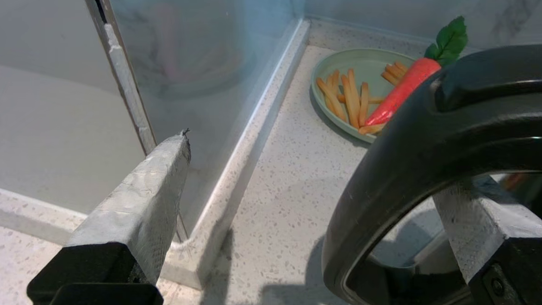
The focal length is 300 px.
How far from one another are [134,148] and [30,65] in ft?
0.168

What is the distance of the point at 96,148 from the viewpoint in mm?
155

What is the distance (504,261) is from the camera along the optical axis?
0.078 meters

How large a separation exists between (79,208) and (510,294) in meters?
0.255

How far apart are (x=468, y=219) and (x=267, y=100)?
0.270m

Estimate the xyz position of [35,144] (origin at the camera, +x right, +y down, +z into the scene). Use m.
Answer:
(-0.133, -0.005, 0.172)

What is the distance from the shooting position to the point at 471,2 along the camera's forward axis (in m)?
0.389

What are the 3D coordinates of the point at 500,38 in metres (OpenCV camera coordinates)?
(0.320, -0.159, 0.409)

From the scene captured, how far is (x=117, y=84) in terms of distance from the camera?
0.381ft

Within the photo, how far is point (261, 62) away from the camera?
31.1 centimetres

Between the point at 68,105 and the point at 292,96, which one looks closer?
the point at 68,105

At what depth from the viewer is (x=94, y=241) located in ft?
0.264

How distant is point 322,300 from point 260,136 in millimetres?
168

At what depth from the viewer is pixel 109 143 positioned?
0.488 feet

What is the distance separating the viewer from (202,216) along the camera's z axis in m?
0.237

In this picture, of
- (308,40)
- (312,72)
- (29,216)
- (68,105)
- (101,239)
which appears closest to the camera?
(101,239)

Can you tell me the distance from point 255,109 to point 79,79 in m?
0.215

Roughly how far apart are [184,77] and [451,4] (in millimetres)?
407

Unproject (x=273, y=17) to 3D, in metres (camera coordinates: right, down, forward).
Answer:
(0.003, -0.144, 0.323)

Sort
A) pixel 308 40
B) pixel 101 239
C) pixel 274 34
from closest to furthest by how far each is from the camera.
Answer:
pixel 101 239
pixel 274 34
pixel 308 40

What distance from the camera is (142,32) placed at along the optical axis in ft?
0.379

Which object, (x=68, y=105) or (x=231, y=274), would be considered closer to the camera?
(x=68, y=105)

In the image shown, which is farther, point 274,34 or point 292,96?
point 292,96
